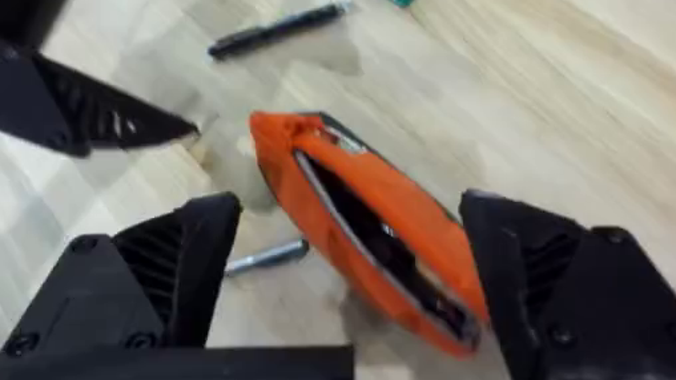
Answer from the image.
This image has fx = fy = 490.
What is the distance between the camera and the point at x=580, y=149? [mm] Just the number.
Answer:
364
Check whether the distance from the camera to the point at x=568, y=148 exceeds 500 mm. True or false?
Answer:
false
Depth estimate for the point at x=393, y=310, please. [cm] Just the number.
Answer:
31.1
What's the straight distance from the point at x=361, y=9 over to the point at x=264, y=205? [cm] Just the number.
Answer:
19.7
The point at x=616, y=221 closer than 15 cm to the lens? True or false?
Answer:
false
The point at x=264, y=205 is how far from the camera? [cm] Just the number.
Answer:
42.0
